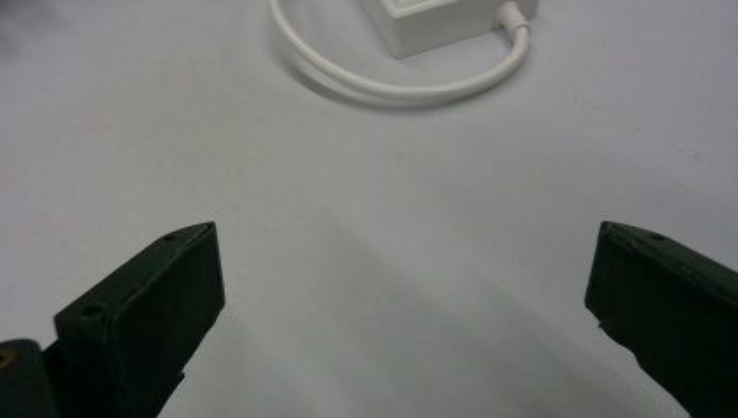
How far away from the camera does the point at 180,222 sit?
0.17m

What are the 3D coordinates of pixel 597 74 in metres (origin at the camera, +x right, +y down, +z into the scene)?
(0.112, -0.066, 0.184)

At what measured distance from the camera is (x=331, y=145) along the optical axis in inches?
7.04

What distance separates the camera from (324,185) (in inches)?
6.54

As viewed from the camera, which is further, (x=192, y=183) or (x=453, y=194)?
(x=192, y=183)

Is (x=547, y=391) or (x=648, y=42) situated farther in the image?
(x=648, y=42)

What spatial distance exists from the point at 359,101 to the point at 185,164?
9.1cm

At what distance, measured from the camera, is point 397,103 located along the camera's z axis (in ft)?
0.62

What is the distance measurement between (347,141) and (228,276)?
0.261 feet

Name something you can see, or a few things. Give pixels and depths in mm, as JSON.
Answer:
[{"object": "strip", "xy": [444, 23], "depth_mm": 200}]

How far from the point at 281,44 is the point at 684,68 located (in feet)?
0.70

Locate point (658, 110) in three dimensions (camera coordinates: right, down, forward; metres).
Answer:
(0.129, -0.043, 0.166)

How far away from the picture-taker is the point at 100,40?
263 millimetres

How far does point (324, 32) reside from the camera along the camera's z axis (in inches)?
9.17

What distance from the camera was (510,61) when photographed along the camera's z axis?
0.18 m

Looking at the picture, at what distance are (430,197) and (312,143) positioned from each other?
64 millimetres

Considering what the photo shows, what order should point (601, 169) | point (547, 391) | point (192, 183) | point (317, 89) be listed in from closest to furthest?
point (547, 391), point (601, 169), point (192, 183), point (317, 89)

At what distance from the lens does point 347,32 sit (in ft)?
0.75
